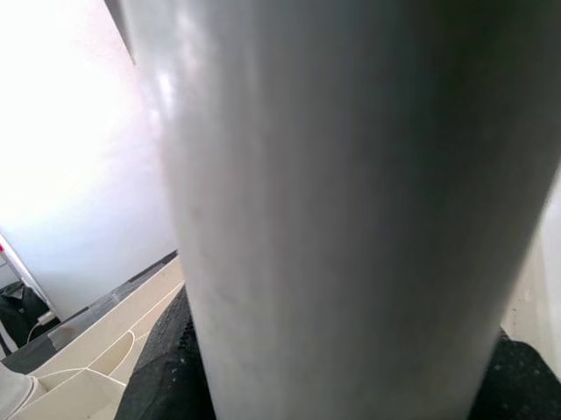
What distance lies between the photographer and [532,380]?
2.38 inches

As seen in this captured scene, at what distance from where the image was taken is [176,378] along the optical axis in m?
0.06

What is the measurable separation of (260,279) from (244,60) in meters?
0.03

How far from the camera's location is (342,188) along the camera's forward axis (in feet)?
0.15

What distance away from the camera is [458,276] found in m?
0.05

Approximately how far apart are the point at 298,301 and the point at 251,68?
33 mm

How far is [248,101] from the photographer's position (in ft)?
0.15

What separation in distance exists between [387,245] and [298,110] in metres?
0.02

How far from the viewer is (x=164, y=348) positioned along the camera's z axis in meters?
0.07

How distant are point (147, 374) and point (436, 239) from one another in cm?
5.2

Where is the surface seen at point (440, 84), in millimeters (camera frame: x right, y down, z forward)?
(19, -14, 41)

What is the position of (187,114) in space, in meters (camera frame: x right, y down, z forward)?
(-0.012, -0.013, 0.049)

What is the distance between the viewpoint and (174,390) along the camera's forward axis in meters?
0.06

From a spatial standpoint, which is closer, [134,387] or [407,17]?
[407,17]

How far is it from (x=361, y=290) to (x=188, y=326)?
3.5 centimetres

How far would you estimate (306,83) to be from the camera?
0.04 metres

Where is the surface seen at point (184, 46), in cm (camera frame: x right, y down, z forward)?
(-1.2, -2.0, 4.5)

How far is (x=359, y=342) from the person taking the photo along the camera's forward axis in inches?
2.14
